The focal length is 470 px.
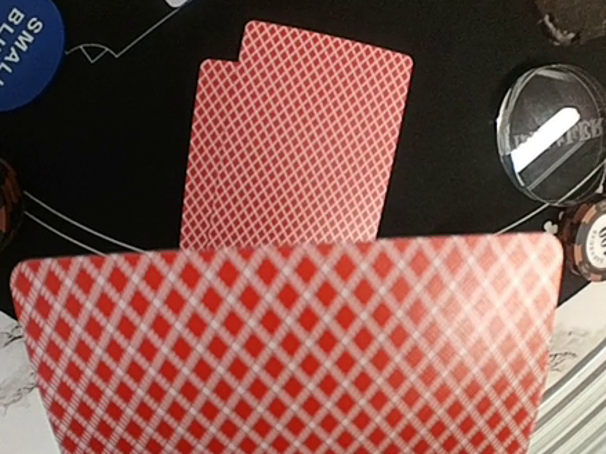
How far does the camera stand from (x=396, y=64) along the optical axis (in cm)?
16.6

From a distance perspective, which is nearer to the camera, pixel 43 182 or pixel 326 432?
pixel 326 432

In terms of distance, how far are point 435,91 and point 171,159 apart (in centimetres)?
10.2

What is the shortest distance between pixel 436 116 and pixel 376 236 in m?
0.05

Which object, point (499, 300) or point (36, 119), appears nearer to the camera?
point (499, 300)

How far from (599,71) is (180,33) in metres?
0.18

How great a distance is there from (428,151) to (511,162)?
0.04m

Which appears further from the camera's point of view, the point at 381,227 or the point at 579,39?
the point at 381,227

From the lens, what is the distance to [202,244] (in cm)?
17.3

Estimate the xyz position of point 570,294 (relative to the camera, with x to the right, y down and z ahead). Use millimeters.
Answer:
(129, 31, 198)

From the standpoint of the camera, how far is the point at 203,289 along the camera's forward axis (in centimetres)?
4.6

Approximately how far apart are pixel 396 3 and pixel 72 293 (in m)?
0.16

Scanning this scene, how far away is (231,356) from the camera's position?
4.8cm

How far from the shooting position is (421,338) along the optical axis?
0.160 feet

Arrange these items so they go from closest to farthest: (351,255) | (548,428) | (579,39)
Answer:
(351,255) → (579,39) → (548,428)

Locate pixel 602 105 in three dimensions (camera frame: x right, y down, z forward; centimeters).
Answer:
(13.1, -5.6, 17.1)

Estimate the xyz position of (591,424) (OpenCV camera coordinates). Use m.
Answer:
(0.177, 0.117, 0.228)

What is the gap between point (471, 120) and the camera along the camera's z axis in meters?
0.17

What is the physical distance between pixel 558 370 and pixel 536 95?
0.14 metres

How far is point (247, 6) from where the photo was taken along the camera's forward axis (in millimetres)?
155

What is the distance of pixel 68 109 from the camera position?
0.509 ft

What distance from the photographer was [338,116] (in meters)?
0.17

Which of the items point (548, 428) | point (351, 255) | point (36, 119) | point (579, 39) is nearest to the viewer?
point (351, 255)
